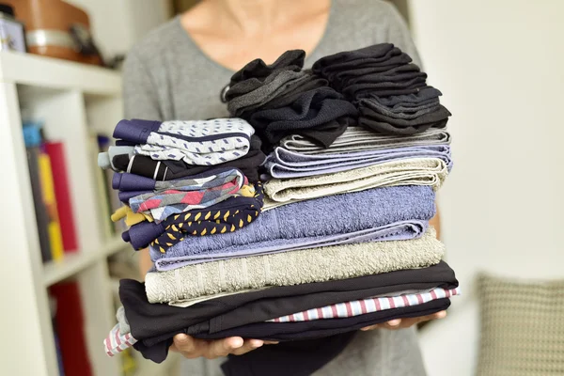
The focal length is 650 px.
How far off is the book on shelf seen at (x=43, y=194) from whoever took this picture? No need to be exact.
122 centimeters
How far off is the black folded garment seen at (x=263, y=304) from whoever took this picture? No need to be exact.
73 centimeters
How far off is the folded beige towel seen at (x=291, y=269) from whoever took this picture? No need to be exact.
73 centimeters
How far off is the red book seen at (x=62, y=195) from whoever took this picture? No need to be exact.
129 centimeters
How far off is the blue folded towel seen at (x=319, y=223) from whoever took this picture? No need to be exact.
74 centimeters
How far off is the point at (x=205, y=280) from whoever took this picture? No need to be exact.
72 centimeters
